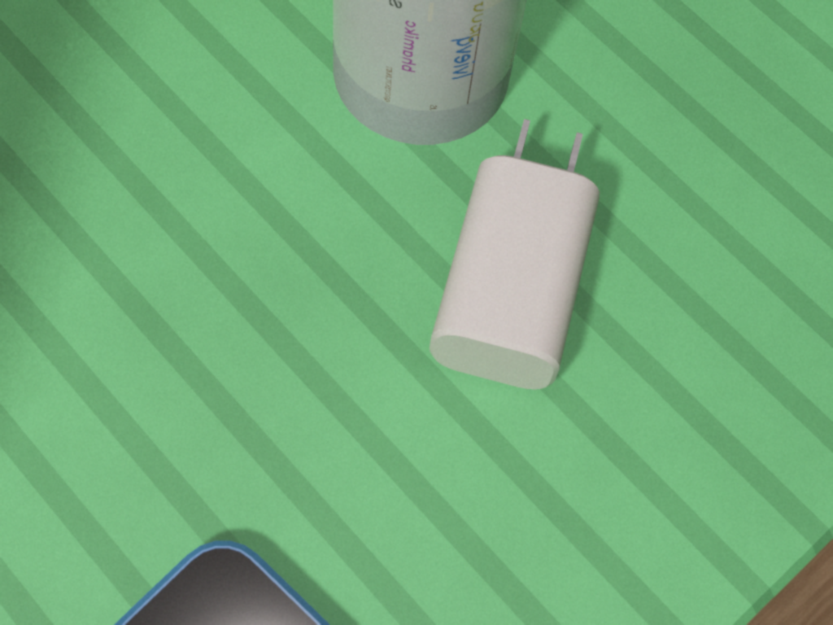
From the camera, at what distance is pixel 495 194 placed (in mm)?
307

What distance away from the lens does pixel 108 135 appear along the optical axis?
331mm

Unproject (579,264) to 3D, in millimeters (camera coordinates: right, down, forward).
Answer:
(36, -10, 304)

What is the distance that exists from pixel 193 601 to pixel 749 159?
170 mm

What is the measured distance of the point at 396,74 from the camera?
31.0cm

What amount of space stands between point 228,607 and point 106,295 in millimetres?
80

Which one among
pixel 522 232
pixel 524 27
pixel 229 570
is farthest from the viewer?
pixel 524 27

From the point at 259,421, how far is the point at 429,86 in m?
0.084

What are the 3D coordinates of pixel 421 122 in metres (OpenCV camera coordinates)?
(0.001, -0.045, 0.326)

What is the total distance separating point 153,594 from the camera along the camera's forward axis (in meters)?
0.277

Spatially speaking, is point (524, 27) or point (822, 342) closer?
point (822, 342)

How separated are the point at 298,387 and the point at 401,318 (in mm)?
29

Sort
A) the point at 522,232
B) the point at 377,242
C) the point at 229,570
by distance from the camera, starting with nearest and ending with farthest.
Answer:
the point at 229,570, the point at 522,232, the point at 377,242

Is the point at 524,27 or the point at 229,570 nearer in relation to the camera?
the point at 229,570

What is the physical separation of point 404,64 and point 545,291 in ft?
0.195

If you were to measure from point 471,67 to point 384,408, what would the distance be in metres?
0.079

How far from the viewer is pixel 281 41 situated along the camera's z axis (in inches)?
13.60

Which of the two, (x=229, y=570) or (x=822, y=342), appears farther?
(x=822, y=342)

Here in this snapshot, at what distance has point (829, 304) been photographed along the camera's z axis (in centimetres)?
32.3

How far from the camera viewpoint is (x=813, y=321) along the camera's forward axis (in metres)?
0.321

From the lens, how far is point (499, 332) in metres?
0.292

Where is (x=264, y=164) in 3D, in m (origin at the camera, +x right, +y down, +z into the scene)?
(-0.036, -0.035, 0.330)

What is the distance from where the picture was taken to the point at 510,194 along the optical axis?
0.306 metres
